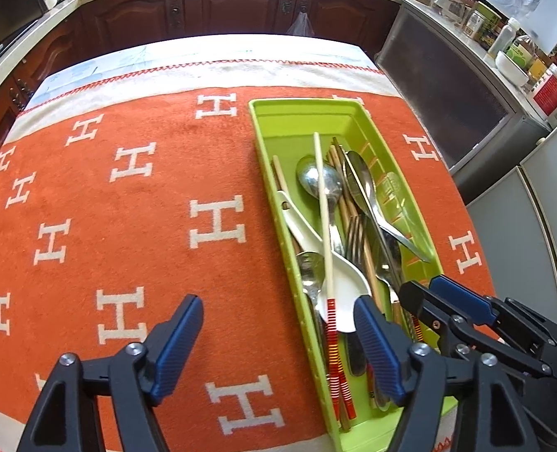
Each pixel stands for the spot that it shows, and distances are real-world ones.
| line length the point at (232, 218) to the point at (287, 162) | 79 mm |
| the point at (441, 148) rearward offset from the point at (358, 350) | 442 mm |
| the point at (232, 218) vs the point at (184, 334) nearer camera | The point at (184, 334) |
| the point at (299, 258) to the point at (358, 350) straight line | 86 mm |
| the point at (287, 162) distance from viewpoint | 241 mm |
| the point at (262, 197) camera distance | 224 mm |
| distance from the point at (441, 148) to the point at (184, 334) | 787 mm |
